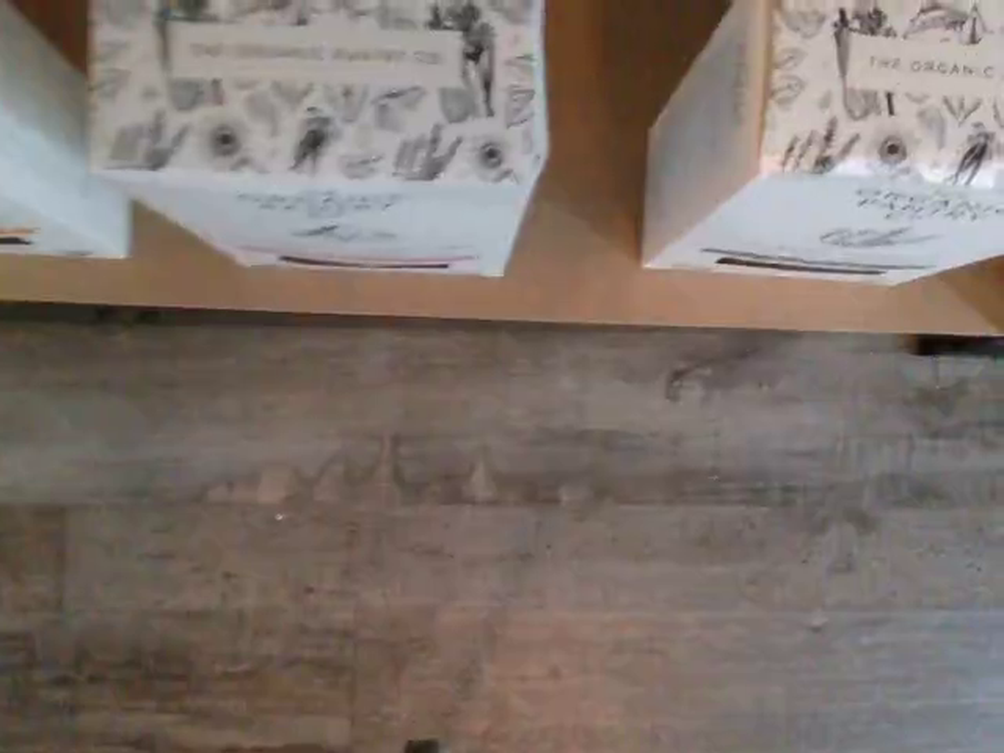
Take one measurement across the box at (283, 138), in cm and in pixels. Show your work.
Physical size ≈ 12.1 cm
Edges: (91, 138), (546, 138)
Size in the image = 546 − 91 = 455 px
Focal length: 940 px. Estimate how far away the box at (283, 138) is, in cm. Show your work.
Depth = focal length × physical size / size in the image = 940 × 12.1 / 455 = 25.0 cm
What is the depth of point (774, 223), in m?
0.32
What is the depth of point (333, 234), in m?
0.32
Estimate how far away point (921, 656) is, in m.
0.52
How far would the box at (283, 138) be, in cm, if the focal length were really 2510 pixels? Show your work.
Depth = focal length × physical size / size in the image = 2510 × 12.1 / 455 = 66.7 cm
